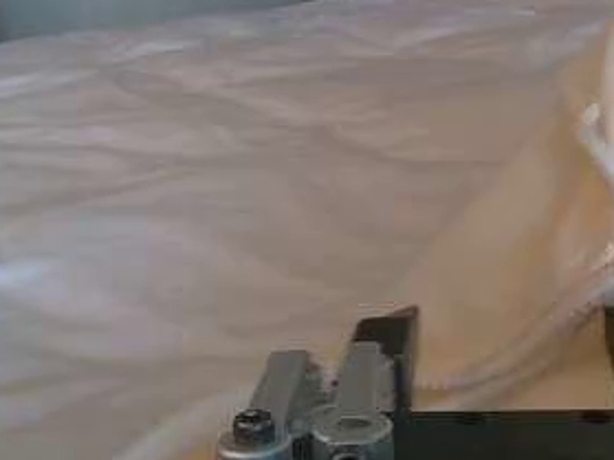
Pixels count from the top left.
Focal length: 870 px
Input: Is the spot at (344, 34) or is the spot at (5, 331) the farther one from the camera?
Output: the spot at (344, 34)
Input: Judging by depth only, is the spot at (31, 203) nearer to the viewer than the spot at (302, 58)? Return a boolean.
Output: true
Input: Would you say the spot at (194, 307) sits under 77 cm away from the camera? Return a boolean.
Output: true
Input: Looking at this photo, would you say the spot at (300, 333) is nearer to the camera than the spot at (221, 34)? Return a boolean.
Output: true
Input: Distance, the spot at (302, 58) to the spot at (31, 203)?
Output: 51.9 cm
